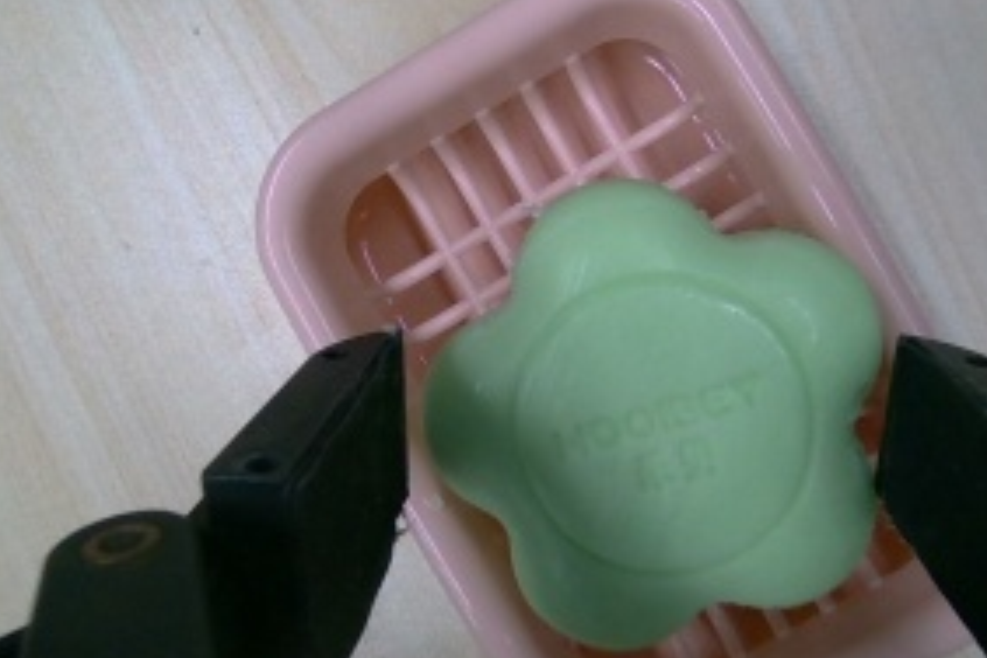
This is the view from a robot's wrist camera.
If the camera swivels sideways, in which direction, left or right, does the green soap get centred before it is lost?
A) right
B) left

A) right

Suppose the photo fades out column by column, beginning on the right. Is the green soap gone before the middle of the picture?
A) yes
B) no

A) yes

